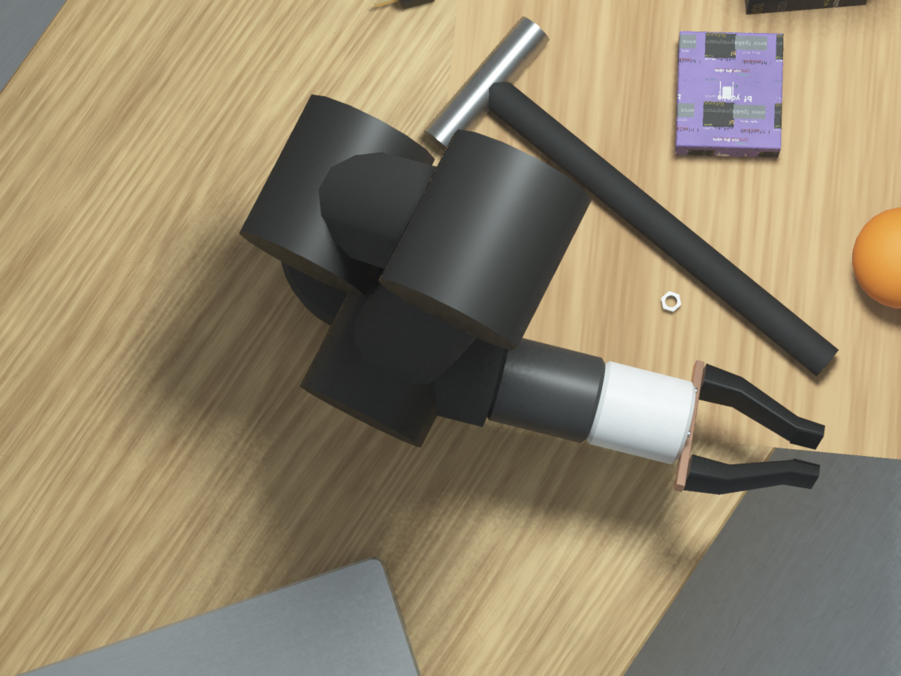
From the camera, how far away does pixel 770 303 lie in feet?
5.442

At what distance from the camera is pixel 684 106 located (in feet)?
5.506

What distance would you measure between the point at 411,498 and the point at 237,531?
127mm

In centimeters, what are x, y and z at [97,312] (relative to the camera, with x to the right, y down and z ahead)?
(-25.7, -1.9, 171.4)

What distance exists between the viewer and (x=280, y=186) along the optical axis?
1.478 m

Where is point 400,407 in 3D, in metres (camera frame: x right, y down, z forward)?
(-0.032, 0.045, 1.531)

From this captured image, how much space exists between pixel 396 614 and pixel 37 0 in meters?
1.155

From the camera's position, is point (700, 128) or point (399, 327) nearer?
point (399, 327)

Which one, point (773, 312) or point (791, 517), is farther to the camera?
point (791, 517)

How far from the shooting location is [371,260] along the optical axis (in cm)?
144.6

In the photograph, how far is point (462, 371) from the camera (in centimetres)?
154.1

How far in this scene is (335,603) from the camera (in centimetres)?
166.0

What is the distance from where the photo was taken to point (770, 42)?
1.681 m

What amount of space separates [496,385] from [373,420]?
84 mm

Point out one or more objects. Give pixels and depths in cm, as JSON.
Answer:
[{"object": "nut", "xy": [674, 296], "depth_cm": 168.2}]

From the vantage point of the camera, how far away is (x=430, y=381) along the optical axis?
153.7 cm

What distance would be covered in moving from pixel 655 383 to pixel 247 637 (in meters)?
0.347

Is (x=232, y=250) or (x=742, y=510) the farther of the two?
(x=742, y=510)
